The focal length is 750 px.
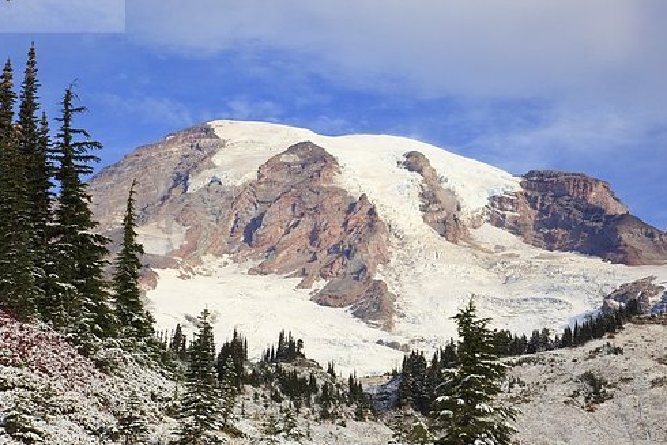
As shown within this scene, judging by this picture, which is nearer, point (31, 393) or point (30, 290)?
point (31, 393)

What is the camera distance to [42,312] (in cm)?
5137

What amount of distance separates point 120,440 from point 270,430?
1754 centimetres

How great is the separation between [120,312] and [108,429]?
2864 centimetres

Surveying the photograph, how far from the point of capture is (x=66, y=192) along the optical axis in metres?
57.9

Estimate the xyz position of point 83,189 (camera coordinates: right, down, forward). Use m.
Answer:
(-19.78, -2.59, 59.41)

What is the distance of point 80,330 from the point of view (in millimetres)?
49788

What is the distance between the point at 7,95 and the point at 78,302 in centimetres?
1930

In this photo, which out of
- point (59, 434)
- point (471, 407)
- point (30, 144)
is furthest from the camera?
point (30, 144)

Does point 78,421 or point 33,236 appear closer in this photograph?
point 78,421

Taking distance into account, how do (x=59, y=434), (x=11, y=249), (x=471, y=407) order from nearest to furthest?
(x=59, y=434)
(x=471, y=407)
(x=11, y=249)

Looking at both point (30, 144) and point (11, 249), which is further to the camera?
point (30, 144)

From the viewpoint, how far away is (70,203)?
190 ft

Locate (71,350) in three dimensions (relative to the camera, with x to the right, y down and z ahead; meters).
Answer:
(-16.26, 7.93, 46.78)

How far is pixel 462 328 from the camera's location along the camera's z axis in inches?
1809

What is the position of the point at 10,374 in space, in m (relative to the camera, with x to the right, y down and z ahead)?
(-15.40, 7.26, 35.92)

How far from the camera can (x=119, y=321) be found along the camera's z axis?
6043 cm

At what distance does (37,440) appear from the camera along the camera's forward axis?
95.9ft

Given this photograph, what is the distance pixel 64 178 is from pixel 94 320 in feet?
39.2

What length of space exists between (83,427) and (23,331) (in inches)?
490

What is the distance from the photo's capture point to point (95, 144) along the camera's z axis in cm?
5976

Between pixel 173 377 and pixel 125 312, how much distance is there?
6932 mm

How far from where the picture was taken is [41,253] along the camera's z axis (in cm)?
5405
